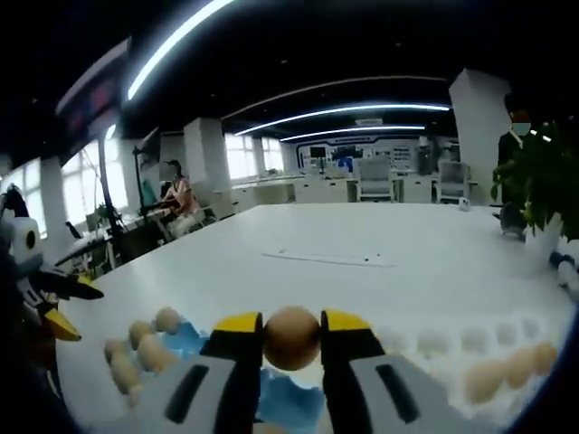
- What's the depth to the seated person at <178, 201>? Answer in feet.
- 6.4ft.
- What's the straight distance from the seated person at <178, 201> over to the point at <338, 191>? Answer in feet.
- 6.7ft.
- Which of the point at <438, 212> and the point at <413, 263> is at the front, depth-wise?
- The point at <413, 263>.
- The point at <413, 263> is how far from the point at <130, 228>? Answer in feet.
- 6.9ft.
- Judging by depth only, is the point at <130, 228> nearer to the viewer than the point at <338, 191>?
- Yes.
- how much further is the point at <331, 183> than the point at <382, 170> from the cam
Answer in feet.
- 1.2ft.
